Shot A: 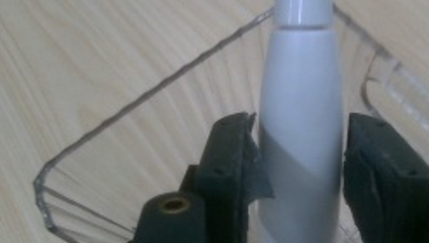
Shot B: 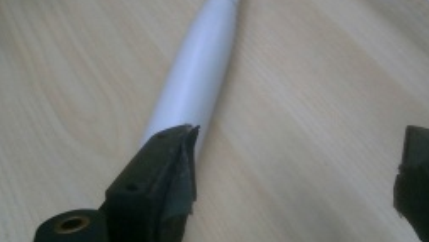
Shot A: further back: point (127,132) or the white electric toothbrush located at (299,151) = point (127,132)
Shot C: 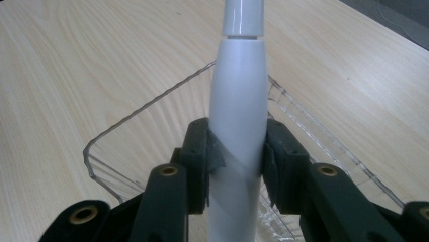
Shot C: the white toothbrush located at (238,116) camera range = 3 inches
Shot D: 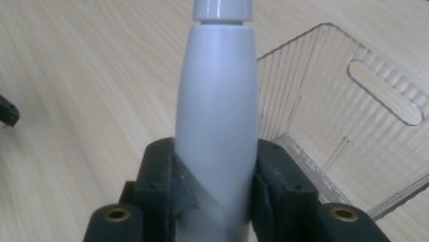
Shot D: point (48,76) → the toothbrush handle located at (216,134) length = 13 inches
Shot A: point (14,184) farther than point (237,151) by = 6 inches
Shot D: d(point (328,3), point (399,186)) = 11 inches
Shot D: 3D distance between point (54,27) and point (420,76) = 17 inches
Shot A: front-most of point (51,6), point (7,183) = point (7,183)
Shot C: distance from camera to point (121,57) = 11 inches
